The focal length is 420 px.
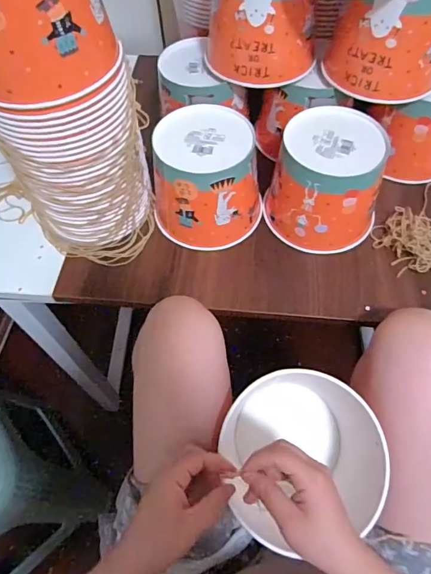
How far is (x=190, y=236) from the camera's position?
0.58 metres

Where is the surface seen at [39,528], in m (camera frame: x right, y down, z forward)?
(-0.427, 0.583, 1.065)

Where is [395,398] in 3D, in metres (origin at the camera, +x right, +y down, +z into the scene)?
(0.186, 0.113, 0.438)

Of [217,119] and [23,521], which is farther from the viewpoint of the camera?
[23,521]

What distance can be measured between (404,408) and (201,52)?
0.56 m

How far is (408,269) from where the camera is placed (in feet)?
1.86

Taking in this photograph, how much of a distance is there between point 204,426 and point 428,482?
229mm

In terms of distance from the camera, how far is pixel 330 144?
20.40 inches

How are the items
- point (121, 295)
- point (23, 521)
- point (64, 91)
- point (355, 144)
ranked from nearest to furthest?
point (64, 91) → point (355, 144) → point (121, 295) → point (23, 521)

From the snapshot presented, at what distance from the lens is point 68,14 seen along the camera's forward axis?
361 mm

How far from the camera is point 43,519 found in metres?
1.07

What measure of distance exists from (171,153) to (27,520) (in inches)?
38.97

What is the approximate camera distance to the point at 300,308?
546 mm

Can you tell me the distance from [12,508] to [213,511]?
34.53 inches

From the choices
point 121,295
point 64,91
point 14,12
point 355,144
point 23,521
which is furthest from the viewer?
point 23,521

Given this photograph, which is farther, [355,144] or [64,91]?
[355,144]

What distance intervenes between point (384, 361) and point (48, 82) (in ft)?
1.46

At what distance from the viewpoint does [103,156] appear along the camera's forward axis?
0.48 metres

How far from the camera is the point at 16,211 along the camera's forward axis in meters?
0.65

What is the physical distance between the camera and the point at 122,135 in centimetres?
48.2

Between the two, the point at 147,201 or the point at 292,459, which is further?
the point at 147,201

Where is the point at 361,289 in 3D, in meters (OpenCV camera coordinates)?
(0.197, 0.002, 0.563)

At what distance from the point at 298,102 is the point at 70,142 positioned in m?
0.33
